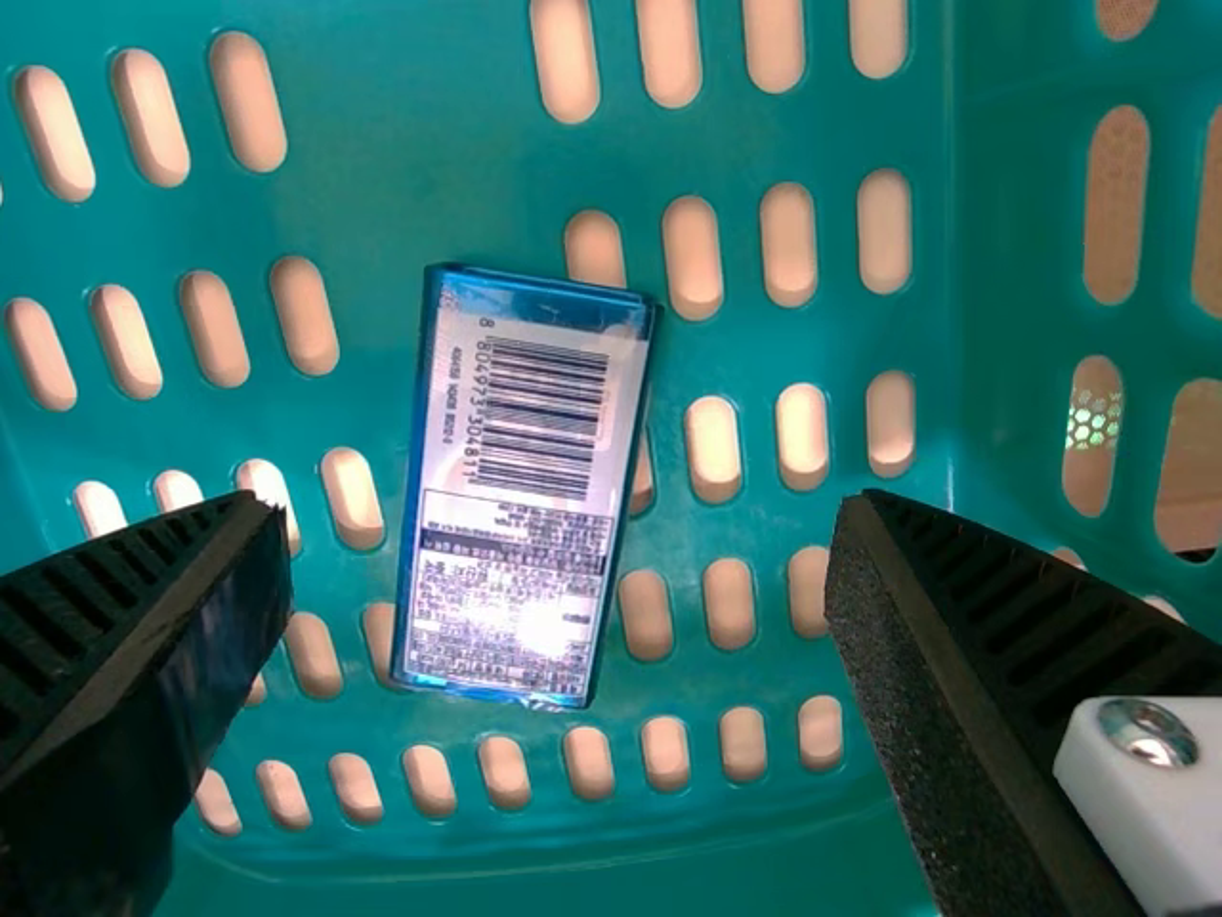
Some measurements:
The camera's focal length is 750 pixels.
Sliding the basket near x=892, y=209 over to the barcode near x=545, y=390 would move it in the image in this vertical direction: down.
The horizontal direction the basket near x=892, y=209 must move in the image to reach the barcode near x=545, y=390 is left.
